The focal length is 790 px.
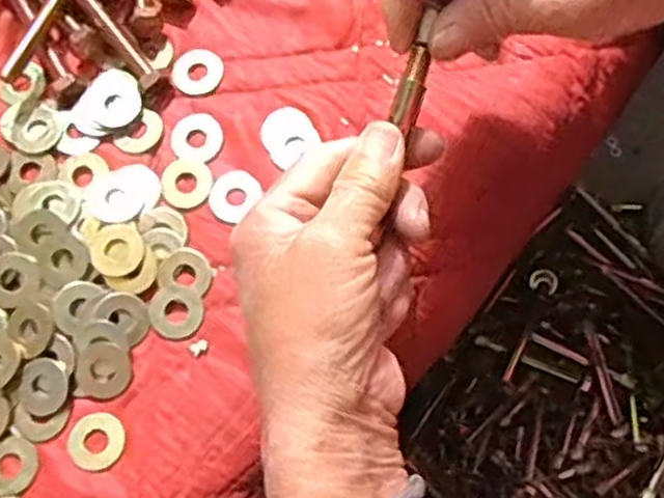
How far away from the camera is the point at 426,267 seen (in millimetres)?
367

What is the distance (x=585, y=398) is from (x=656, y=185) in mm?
247

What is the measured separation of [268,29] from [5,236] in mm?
160

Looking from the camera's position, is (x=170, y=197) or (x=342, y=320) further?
(x=170, y=197)

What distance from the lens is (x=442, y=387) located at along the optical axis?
67.4 centimetres

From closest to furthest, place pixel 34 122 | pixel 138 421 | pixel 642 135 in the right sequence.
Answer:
1. pixel 138 421
2. pixel 34 122
3. pixel 642 135

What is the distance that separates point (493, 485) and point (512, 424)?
0.055m

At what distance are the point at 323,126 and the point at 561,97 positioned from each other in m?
0.118

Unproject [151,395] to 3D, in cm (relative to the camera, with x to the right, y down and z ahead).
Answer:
(-8.0, 6.5, 35.4)

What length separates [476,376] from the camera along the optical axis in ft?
2.209

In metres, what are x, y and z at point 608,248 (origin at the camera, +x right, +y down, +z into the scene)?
(0.274, -0.001, 0.766)

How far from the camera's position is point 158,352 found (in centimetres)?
35.8

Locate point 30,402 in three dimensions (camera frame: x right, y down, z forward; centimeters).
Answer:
(-13.3, 6.8, 35.5)

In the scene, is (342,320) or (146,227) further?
(146,227)

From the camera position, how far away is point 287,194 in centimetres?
29.7

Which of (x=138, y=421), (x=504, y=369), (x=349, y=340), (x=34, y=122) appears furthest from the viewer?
(x=504, y=369)

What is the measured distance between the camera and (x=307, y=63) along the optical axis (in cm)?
39.3

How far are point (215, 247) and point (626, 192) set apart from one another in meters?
0.572

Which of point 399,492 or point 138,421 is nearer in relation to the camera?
point 399,492

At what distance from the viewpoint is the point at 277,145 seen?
380 millimetres

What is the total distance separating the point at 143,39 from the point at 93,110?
0.153 feet

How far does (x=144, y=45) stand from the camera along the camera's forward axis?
1.327 feet

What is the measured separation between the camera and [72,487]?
343 mm
